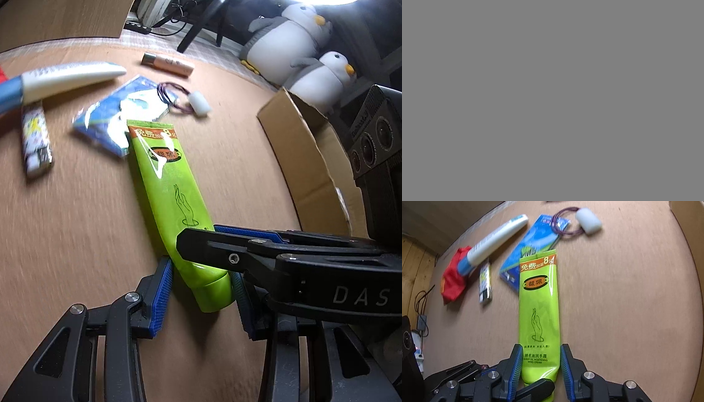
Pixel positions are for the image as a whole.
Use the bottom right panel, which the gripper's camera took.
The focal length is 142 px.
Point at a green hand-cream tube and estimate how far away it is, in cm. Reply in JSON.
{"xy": [539, 313], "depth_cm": 12.9}
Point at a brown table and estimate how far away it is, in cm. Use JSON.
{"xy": [631, 302], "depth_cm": 10.1}
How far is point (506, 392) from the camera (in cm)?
6.8
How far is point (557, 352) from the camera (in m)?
0.116
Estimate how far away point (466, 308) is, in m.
0.241
